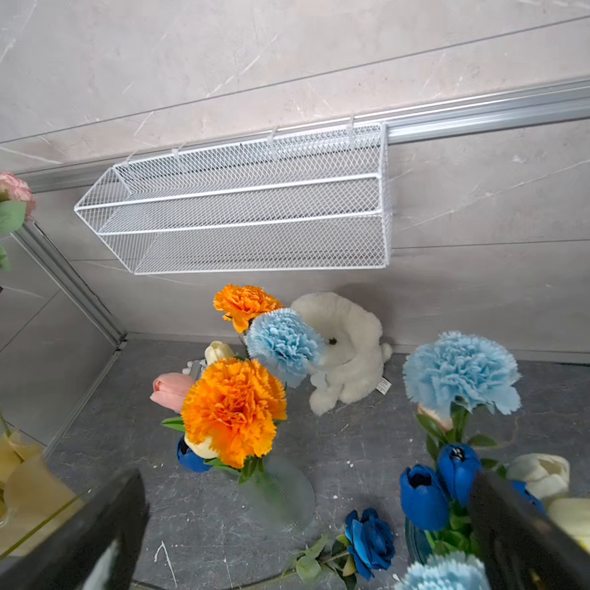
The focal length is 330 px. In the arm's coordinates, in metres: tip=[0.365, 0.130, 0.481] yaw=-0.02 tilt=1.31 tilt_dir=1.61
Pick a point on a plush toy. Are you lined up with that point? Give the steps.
Plush toy: at (345, 347)
Where the gripper would land, going straight down: below the picture
Gap right in the picture ≈ -0.014 m
Gap up in the picture ≈ 0.286 m
Picture right, in the arm's axes = (cos(yaw), sin(yaw)) = (cos(-0.02), sin(-0.02)) = (1.000, -0.020)
Picture up, in the arm's axes = (-sin(yaw), cos(yaw)) = (0.020, 1.000)
Move = gap right × picture right + gap up × picture up = -0.014 × (1.000, -0.020) + 0.286 × (0.020, 1.000) = (-0.008, 0.286) m
Goal = tip + move = (0.365, 0.130) + (-0.008, 0.286) = (0.357, 0.416) m
Distance to move = √((-0.008)² + 0.286²) = 0.286 m
Lined up (within 0.02 m)? 0.286 ≥ 0.02, so no
